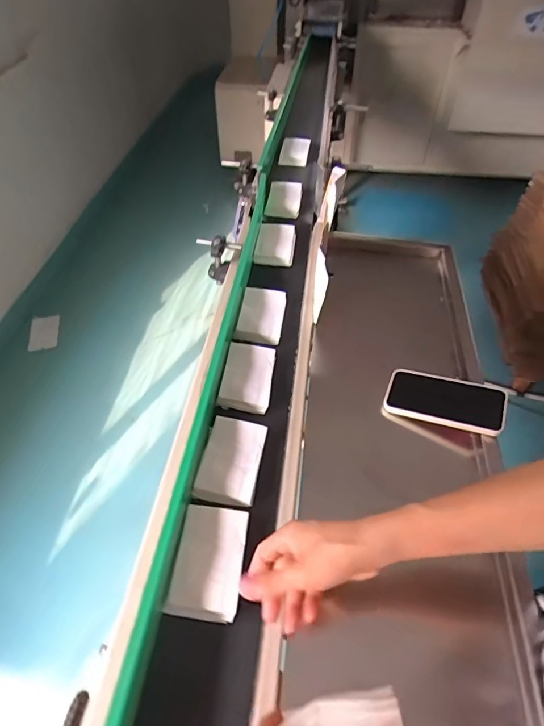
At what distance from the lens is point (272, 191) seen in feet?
3.362

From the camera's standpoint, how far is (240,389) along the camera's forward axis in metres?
0.623

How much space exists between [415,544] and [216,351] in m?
0.369

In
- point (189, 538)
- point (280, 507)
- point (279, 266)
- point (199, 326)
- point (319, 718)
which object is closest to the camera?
point (319, 718)

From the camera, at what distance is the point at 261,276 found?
2.945 ft

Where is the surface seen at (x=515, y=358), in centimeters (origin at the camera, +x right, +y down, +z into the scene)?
(83.1, -1.6, 153.8)

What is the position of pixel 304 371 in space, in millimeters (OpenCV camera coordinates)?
(51, 14, 703)

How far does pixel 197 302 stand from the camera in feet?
6.751

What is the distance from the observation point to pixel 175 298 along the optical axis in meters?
2.113

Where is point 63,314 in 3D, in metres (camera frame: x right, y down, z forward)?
(-1.058, -0.244, 2.290)

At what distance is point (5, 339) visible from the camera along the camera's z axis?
2.021 metres

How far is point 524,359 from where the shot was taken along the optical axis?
4.987ft

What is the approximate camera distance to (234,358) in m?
0.645

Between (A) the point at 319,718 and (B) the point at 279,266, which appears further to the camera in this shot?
(B) the point at 279,266

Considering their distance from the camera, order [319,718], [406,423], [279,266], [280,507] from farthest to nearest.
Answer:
1. [279,266]
2. [406,423]
3. [280,507]
4. [319,718]

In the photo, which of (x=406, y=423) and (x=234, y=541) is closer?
(x=234, y=541)

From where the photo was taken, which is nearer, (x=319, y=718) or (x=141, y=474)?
(x=319, y=718)

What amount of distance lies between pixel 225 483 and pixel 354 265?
543 millimetres

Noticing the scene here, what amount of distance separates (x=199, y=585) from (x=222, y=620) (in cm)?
4.2

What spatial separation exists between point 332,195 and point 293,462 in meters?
0.452

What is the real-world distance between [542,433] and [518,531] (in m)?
1.553

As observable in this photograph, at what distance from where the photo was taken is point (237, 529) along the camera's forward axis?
49.5cm

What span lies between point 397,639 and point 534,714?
281 mm
